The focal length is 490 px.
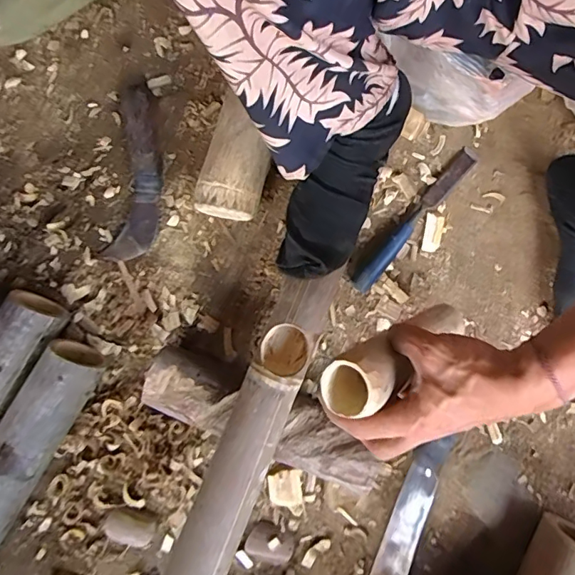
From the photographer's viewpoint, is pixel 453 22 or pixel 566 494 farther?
pixel 566 494

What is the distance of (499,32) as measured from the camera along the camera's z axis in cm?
37.7

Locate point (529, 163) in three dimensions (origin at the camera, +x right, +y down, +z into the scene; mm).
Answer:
(311, -160, 573)

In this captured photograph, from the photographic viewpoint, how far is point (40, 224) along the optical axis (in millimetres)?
657

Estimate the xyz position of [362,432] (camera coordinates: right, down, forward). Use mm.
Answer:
(55, 100, 357)

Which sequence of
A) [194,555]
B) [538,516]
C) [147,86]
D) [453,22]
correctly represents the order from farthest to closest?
[147,86] > [538,516] > [194,555] > [453,22]

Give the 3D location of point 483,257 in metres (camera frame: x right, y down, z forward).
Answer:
(0.244, -0.039, 0.576)

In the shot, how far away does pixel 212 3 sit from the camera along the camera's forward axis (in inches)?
9.96

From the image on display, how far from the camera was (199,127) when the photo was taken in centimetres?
62.7

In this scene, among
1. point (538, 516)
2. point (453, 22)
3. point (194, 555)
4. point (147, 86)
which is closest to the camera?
point (453, 22)

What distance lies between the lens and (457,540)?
0.58 m

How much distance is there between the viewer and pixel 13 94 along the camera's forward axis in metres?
0.66

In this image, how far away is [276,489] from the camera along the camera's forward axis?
61.0cm

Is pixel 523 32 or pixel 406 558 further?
pixel 406 558

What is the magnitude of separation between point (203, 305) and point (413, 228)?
276mm

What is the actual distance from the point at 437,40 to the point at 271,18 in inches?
8.96

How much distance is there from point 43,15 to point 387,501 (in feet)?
2.43

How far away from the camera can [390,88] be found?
445mm

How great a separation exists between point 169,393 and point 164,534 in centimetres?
17.4

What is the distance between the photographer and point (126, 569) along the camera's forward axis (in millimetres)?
629

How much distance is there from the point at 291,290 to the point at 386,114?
21.0 centimetres

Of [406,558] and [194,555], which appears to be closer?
[194,555]

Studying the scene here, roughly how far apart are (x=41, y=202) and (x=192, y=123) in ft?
0.71
